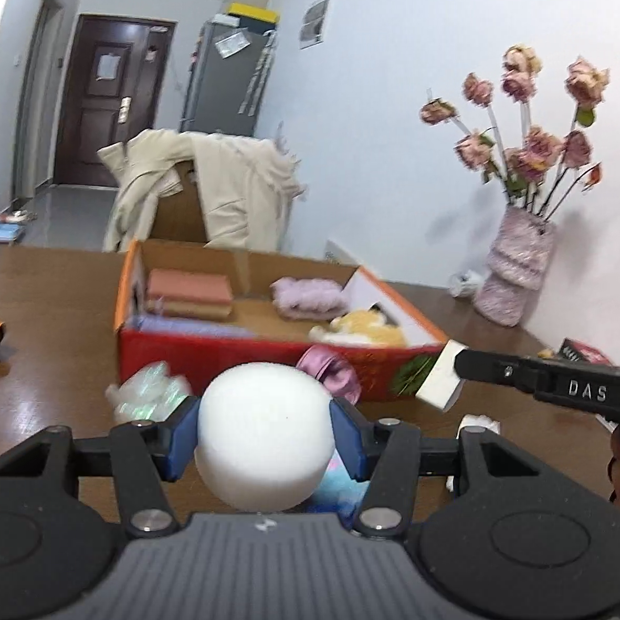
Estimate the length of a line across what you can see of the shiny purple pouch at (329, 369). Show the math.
Actual size ≈ 5.8 cm
Edges: (305, 351), (361, 393)
Size in the image = √((361 - 305)² + (393 - 351)²) = 70 px
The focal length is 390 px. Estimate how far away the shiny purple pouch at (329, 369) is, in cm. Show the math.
Distance = focal length · actual size / size in the image = 390 · 5.8 / 70 = 32.3 cm
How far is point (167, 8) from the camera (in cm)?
335.4
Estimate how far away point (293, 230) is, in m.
2.009
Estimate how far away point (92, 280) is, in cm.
49.0
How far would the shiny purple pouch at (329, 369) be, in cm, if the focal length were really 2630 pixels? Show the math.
Distance = focal length · actual size / size in the image = 2630 · 5.8 / 70 = 217.9 cm
